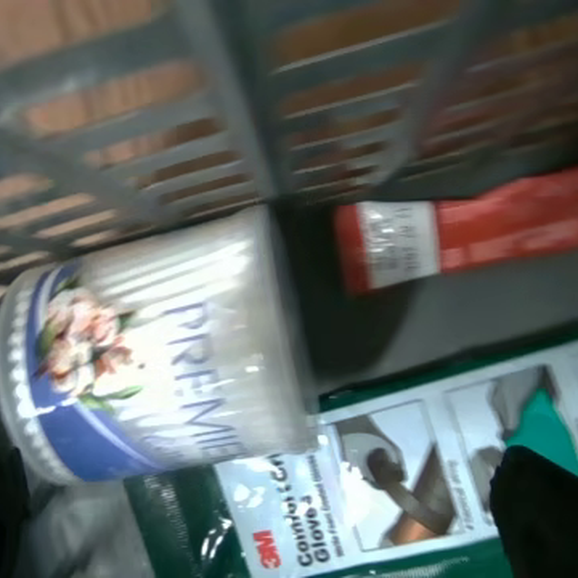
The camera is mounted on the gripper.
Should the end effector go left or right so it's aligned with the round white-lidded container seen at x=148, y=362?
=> left
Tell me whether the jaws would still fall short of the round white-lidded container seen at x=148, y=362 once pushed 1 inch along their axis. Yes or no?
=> yes
